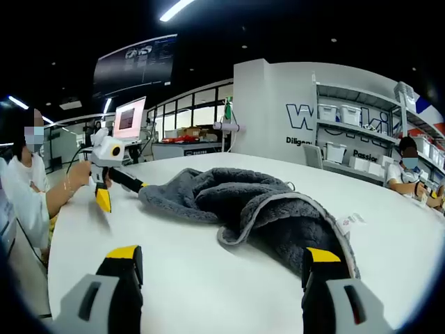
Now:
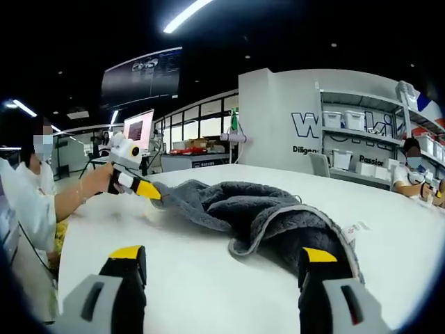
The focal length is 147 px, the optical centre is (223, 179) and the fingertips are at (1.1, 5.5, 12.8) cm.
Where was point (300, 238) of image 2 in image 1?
[293, 228]
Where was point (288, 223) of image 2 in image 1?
[280, 211]
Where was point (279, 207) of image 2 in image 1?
[271, 194]
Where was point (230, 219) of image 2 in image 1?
[219, 207]
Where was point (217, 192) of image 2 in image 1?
[207, 178]
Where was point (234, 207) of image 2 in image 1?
[224, 194]
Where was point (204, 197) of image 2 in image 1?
[195, 183]
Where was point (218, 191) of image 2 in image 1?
[209, 177]
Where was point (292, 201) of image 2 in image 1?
[284, 188]
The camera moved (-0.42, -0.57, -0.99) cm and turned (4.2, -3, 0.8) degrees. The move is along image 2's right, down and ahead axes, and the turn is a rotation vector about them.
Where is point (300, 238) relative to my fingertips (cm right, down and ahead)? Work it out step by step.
Same point in image 1: (293, 228)
Lens distortion: too large to triangulate
Estimated depth ~ 16.9 cm
Right of the camera ~ 10.6 cm
Down from the camera ~ 8.0 cm
From the fingertips = (right, down, depth) - fingertips = (10.6, 8.0, 16.9) - (1.1, 5.5, 12.8) = (9.5, 2.5, 4.1) cm
Is that point where the fingertips would close? no
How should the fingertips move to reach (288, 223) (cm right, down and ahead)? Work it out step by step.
Same point in image 1: (280, 211)
Lens distortion: small
With the camera's turn undone = (280, 211) rotated by (-4.2, 3, -0.8) degrees = (291, 222)
Shift in x = 291 - 288 = 3 px, too small to triangulate
Estimated depth ~ 16.9 cm
Right of the camera ~ 8.4 cm
Down from the camera ~ 5.6 cm
From the fingertips = (right, down, depth) - fingertips = (8.4, 5.6, 16.9) - (1.1, 5.5, 12.8) = (7.3, 0.1, 4.1) cm
Is that point where the fingertips would close? no
